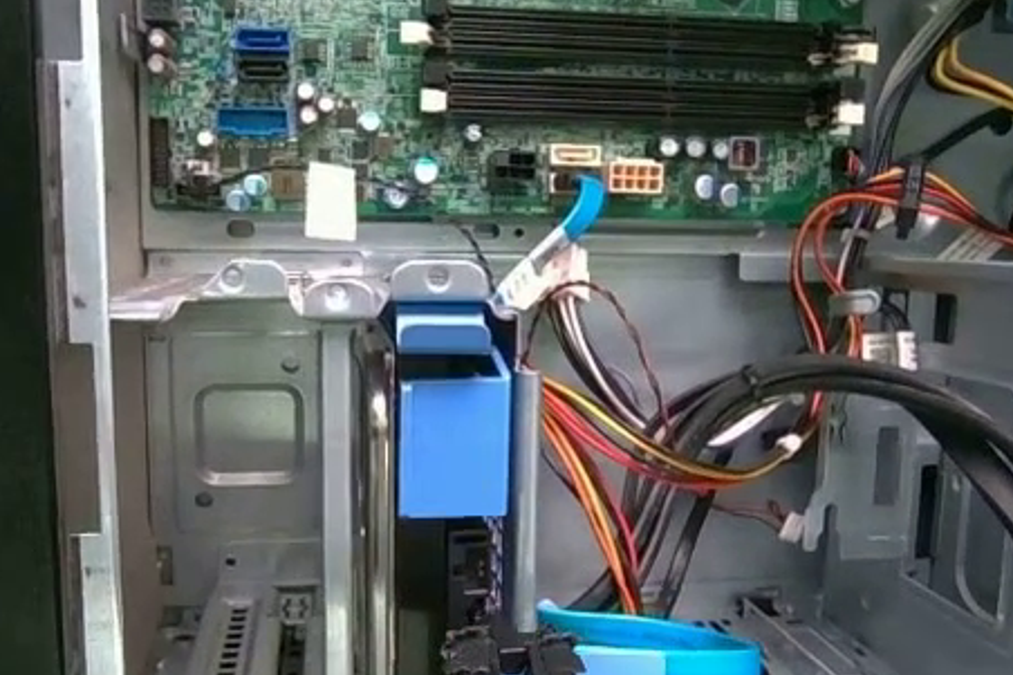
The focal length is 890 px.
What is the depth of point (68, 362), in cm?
14.2
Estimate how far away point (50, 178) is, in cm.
13.6
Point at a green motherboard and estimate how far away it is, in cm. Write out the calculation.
Pixel: (474, 1)
Opposite edges: (142, 11), (861, 11)
Apparent size = 861 − 142 = 719 px
Real size ≈ 24.0 cm
Depth = focal length × real size / apparent size = 890 × 24.0 / 719 = 29.7 cm
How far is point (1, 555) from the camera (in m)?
0.14
